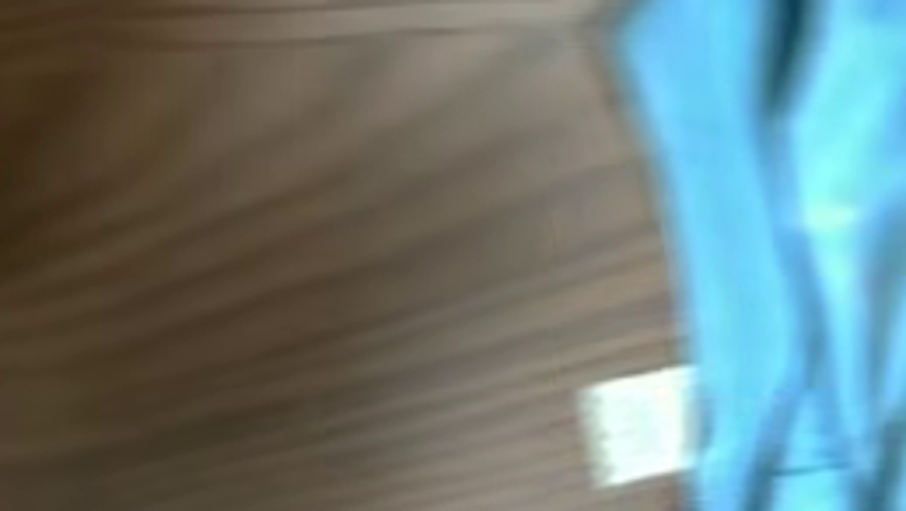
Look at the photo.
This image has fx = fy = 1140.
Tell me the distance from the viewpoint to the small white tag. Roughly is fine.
27cm
